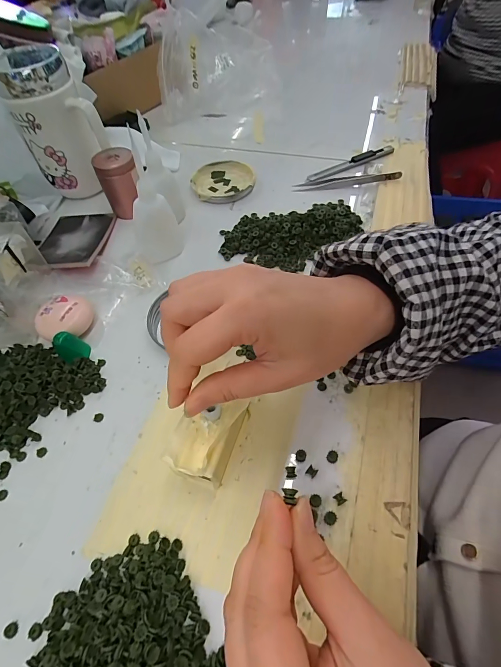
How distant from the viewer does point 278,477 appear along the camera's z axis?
9.24 inches

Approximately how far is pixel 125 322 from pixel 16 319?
100 millimetres

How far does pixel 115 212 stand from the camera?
406 millimetres

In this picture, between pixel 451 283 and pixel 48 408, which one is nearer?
pixel 451 283

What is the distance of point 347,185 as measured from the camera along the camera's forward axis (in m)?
0.41

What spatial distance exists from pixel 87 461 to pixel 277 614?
18.0 centimetres

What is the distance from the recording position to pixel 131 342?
0.31m

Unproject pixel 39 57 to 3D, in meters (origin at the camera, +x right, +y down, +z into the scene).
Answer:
(-0.217, -0.284, 0.349)

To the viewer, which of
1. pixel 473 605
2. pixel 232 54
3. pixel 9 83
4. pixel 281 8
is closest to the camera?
pixel 473 605

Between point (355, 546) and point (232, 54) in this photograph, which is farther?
point (232, 54)

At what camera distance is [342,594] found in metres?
0.14

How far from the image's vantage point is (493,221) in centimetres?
27.4

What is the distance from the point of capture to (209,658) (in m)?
0.18

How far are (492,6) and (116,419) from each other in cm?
133.2

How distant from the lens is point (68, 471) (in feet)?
0.81

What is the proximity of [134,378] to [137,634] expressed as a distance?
0.544 ft

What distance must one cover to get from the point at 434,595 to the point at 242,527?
0.589 feet

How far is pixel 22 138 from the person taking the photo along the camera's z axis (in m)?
0.38

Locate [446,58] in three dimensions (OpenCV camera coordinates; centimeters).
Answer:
(59.9, -84.1, 103.6)

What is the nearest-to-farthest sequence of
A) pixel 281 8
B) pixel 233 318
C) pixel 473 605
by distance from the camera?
pixel 233 318 → pixel 473 605 → pixel 281 8

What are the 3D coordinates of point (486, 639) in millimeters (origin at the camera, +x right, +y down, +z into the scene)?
(153, 198, 220)

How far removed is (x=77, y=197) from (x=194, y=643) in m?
0.46

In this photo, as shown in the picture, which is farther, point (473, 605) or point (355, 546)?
point (473, 605)
